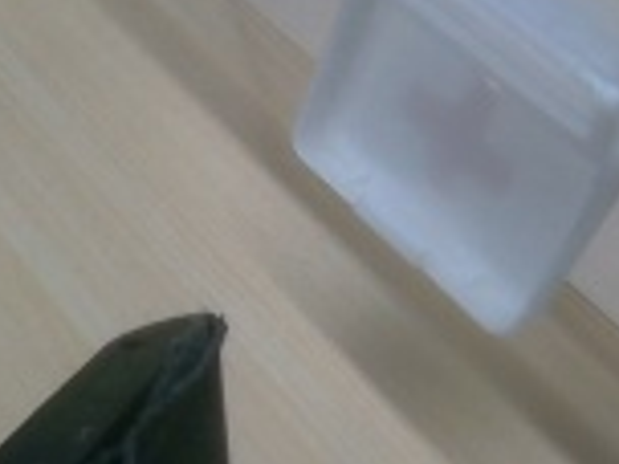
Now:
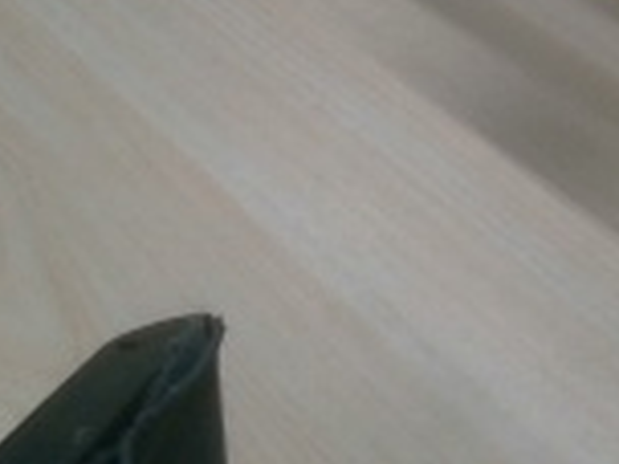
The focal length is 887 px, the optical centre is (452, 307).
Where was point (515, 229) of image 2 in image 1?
[367, 453]
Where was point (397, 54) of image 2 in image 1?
[287, 271]
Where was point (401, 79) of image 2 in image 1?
[288, 297]
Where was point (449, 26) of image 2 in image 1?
[335, 245]
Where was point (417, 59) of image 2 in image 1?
[304, 277]
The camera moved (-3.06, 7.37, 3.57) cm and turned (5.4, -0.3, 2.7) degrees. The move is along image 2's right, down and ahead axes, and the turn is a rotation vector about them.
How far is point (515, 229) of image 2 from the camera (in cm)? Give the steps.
In image 1: (367, 453)
Lens distortion: small
Without the rotation = (367, 453) rotated by (-5.4, 0.3, -2.7) degrees = (379, 544)
Disparity in y = 544 - 229 = 315 px
Pixels from centre = 544 - 307 = 237 px
Depth = (focal length * move down - pixels from centre * move ahead) / disparity = (887 * 7.37 - 237 * 3.57) / 315 = (6537.19 - 846.09) / 315 = 5691.1 / 315 = 18.1 cm
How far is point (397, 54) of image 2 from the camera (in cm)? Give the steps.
In image 1: (287, 271)
Lens distortion: small
Without the rotation = (287, 271) rotated by (-5.4, 0.3, -2.7) degrees = (292, 362)
Disparity in y = 362 - 54 = 308 px
Pixels from centre = 362 - 307 = 55 px
Depth = (focal length * move down - pixels from centre * move ahead) / disparity = (887 * 7.37 - 55 * 3.57) / 308 = (6537.19 - 196.35) / 308 = 6340.84 / 308 = 20.6 cm
